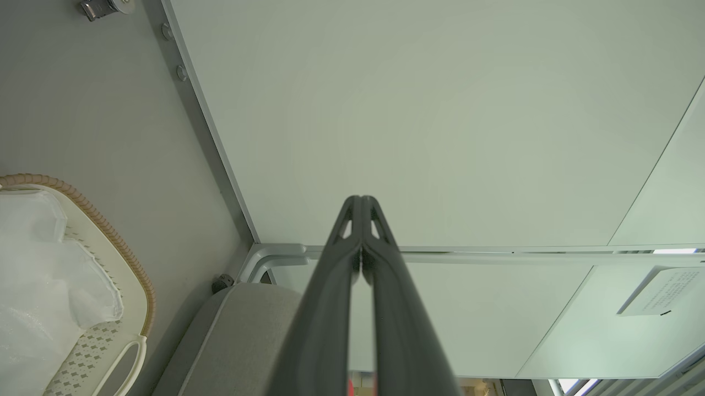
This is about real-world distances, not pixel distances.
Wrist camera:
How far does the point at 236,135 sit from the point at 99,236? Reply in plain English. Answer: The distance is about 402 millimeters.
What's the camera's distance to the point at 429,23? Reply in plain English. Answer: Roughly 516 millimeters.
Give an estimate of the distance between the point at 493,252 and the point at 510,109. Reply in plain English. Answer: I'd say 493 millimeters.
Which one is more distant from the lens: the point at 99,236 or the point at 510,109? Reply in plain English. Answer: The more distant is the point at 510,109.
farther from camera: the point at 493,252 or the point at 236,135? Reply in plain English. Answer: The point at 493,252 is deeper.
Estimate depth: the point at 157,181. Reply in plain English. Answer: The point at 157,181 sits about 599 millimeters away.
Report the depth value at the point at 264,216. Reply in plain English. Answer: 854 millimeters from the camera.
